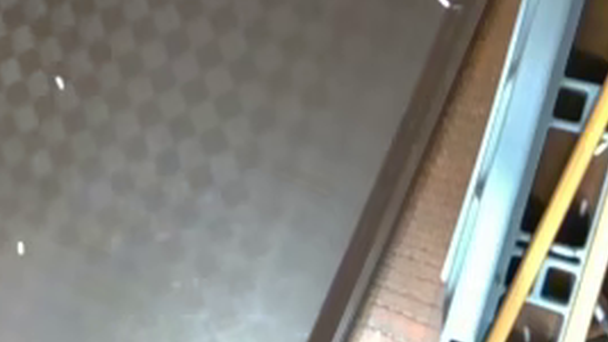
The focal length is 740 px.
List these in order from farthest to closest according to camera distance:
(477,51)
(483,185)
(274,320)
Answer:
(274,320) > (477,51) > (483,185)

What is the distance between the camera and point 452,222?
0.31 m

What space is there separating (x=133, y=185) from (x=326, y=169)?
0.09 m

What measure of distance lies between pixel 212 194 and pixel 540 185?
0.14m

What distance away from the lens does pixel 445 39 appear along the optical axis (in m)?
0.31

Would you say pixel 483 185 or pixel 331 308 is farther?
pixel 331 308

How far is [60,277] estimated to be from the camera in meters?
0.35

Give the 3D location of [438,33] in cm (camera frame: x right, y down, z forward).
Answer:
(5.5, -5.7, 30.9)

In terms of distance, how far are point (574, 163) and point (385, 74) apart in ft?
0.28

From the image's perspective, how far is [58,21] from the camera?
353 mm

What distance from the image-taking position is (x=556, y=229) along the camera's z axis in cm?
28.0

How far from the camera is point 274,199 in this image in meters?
0.33

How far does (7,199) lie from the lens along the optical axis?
36.0 centimetres

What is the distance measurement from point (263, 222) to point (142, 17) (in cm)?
11.2

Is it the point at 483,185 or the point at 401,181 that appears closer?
the point at 483,185

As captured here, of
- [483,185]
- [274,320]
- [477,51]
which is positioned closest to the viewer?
[483,185]

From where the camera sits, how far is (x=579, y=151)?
0.906 feet

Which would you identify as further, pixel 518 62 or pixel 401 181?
pixel 401 181

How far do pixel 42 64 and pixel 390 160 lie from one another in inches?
6.95

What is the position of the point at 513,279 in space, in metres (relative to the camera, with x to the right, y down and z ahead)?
(0.078, 0.040, 0.285)

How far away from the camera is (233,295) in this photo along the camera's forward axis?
1.090 ft

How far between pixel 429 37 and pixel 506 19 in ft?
0.10

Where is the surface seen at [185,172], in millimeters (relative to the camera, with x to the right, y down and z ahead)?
(-55, 0, 337)
